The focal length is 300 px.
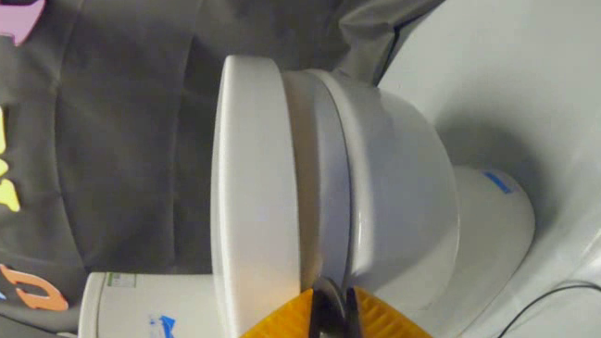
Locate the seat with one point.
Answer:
(321,179)

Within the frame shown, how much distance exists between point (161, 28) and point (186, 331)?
0.857 metres

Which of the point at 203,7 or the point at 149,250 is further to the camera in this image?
the point at 149,250

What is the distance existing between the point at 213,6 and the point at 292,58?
31.1 cm

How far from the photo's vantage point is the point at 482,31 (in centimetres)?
50.5

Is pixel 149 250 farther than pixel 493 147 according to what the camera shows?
Yes

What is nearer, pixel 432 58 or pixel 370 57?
pixel 432 58

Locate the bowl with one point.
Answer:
(398, 197)

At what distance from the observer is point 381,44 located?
816 millimetres

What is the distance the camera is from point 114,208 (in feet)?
2.880

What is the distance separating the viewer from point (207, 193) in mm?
1023

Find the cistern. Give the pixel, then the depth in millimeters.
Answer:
(143,327), 411 millimeters

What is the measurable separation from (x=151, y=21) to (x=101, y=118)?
353 millimetres

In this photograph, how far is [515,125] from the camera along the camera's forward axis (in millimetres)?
429

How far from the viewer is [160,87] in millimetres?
793

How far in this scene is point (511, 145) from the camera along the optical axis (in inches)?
17.07

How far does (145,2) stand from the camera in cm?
62.4

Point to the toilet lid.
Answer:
(255,197)

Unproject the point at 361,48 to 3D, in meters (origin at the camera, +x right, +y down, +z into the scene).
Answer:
(0.182, -0.436, 0.855)

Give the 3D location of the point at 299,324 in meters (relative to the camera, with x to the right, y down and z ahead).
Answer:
(-0.002, 0.075, 0.111)

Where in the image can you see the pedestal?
(499, 220)

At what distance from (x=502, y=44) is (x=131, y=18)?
939mm

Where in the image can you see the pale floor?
(597,114)
